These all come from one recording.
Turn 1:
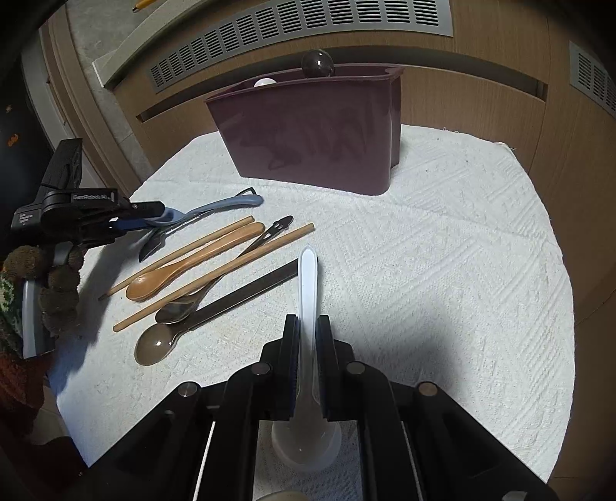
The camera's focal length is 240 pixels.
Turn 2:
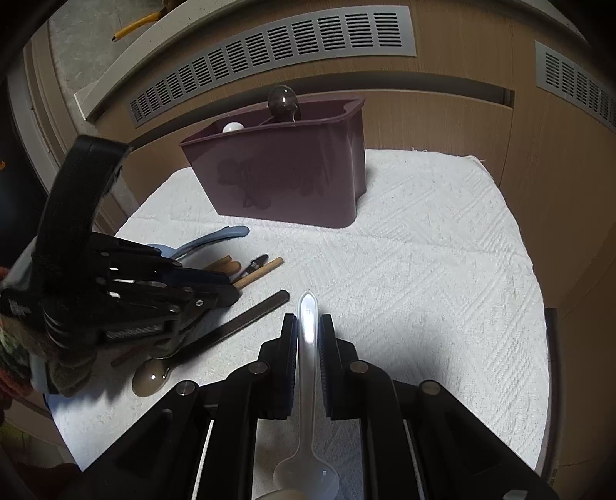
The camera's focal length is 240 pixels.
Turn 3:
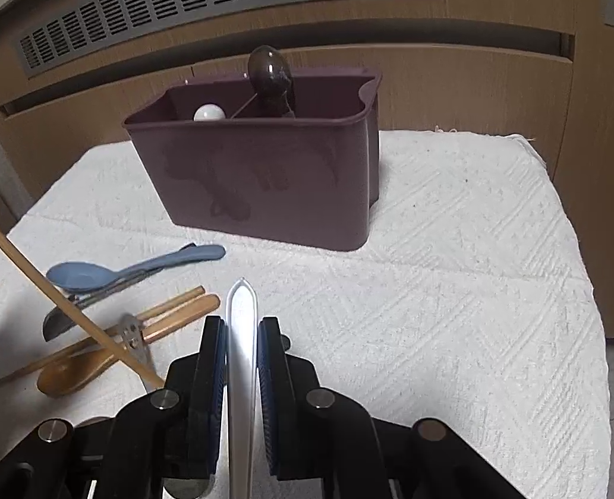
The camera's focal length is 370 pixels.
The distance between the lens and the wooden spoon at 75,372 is 8 inches.
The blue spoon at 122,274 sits 11 inches from the camera.
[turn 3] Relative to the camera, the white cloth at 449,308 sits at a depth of 9 inches.
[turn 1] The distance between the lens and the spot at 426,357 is 4 inches.
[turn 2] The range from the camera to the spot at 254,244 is 9 inches.
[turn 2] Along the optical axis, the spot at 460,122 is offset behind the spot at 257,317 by 3 inches.
